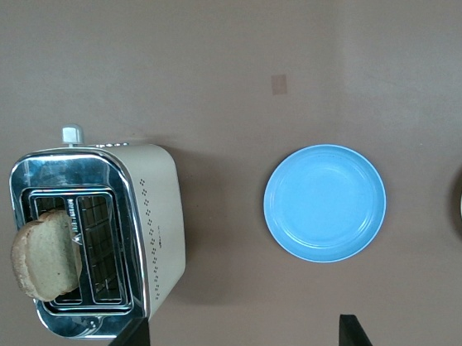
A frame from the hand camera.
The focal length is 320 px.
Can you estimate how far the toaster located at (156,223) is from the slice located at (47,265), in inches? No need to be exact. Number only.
5
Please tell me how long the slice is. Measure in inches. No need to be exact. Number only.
4
